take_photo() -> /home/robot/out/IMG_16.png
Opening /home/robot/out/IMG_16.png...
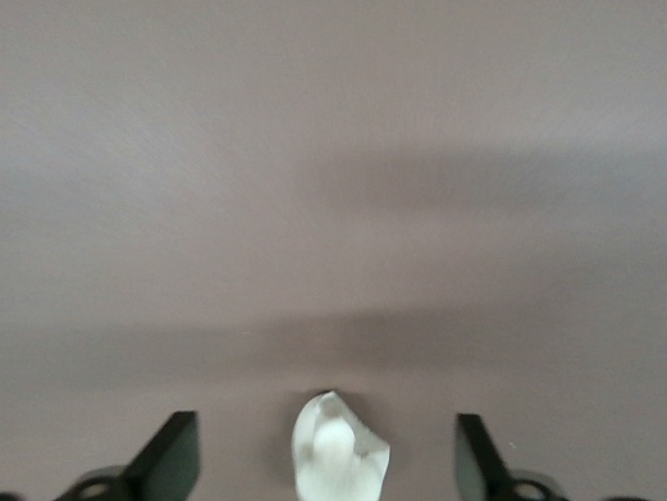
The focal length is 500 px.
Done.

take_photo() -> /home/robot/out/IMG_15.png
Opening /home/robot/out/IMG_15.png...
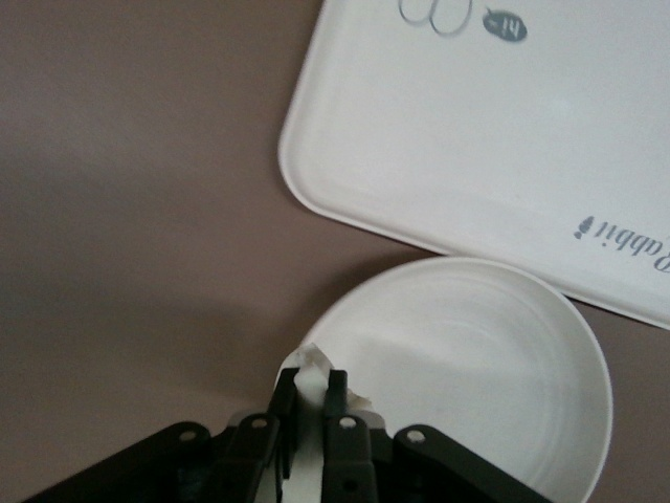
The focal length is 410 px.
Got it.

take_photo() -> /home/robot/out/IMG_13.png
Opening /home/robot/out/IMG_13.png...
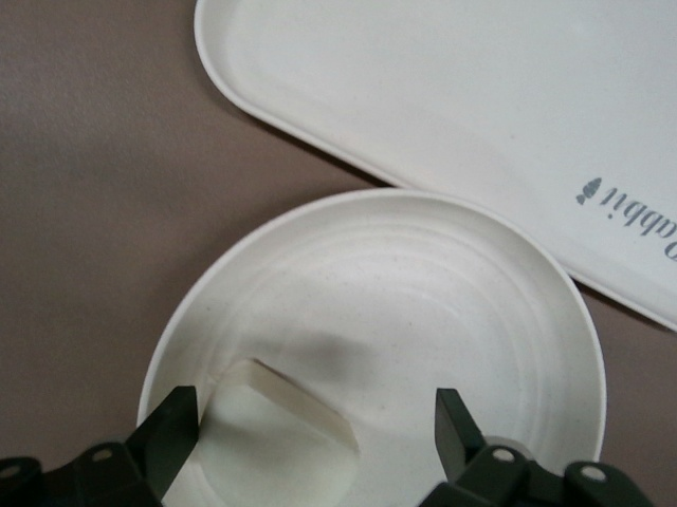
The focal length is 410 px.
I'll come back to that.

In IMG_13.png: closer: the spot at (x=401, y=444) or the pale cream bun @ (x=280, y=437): pale cream bun @ (x=280, y=437)
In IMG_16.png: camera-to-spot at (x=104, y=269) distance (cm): 24.0
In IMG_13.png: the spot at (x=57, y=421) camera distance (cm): 16.5
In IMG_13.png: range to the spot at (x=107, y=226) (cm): 16.3
